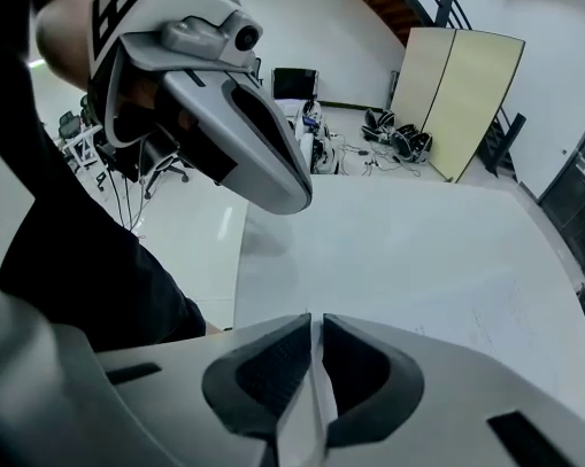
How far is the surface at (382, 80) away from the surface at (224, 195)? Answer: 4.33m
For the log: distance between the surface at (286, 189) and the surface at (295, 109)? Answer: 3.19m
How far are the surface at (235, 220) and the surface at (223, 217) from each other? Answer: 0.10m
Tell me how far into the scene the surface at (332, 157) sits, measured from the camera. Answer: 1.25m
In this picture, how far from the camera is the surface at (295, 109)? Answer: 2.54m
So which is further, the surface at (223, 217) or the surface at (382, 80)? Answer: The surface at (382, 80)
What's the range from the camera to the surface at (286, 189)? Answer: 0.10m
